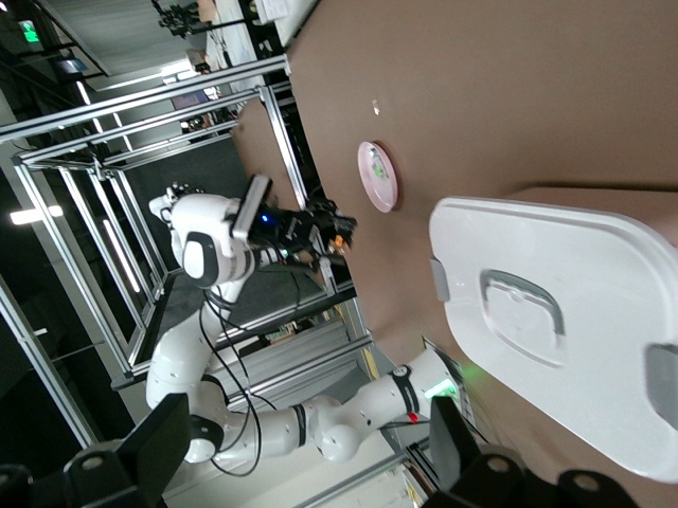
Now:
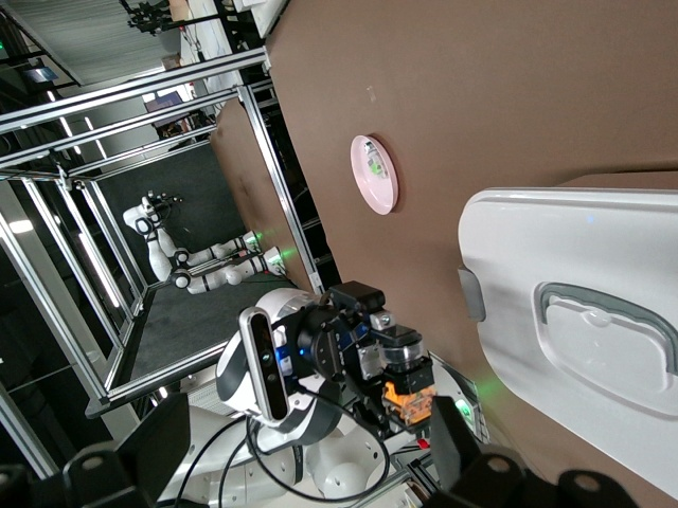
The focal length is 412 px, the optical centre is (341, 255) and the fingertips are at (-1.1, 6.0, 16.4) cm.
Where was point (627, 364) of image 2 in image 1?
[534, 329]
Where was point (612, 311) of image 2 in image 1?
[524, 290]
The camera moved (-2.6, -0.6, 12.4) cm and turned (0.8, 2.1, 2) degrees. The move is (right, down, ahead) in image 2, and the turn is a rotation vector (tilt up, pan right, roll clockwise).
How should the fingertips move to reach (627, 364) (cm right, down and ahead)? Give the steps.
In image 1: (534, 329)
Lens distortion: small
Without the rotation = (534, 329) rotated by (-0.8, -2.1, -2) degrees = (519, 327)
Disparity in x = 519 - 627 = -108 px
Pixels from centre = 519 - 341 = 178 px
Depth = (focal length × move right - pixels from centre × move ahead) / disparity = (412 × (-2.6) - 178 × 12.4) / (-108) = (-1071.2 - 2207.2) / (-108) = -3278.4 / (-108) = 30.4 cm
Right of the camera ≈ 21.4 cm
Down from the camera ≈ 8.2 cm
Offset = (right, down, depth) - fingertips = (21.4, 8.2, 30.4) - (-1.1, 6.0, 16.4) = (22.5, 2.2, 14.0) cm
Would closing now pinch that exact spot? no
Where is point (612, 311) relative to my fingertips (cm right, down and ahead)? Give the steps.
In image 1: (524, 290)
Lens distortion: small
Without the rotation = (524, 290) rotated by (-0.8, -2.1, -2) degrees = (508, 289)
Disparity in x = 508 - 612 = -104 px
Pixels from centre = 508 - 341 = 167 px
Depth = (focal length × move right - pixels from centre × move ahead) / disparity = (412 × (-2.6) - 167 × 12.4) / (-104) = (-1071.2 - 2070.8) / (-104) = -3142 / (-104) = 30.2 cm
Right of the camera ≈ 20.2 cm
Down from the camera ≈ 4.2 cm
Offset = (right, down, depth) - fingertips = (20.2, 4.2, 30.2) - (-1.1, 6.0, 16.4) = (21.3, -1.8, 13.8) cm
Would closing now pinch that exact spot? no
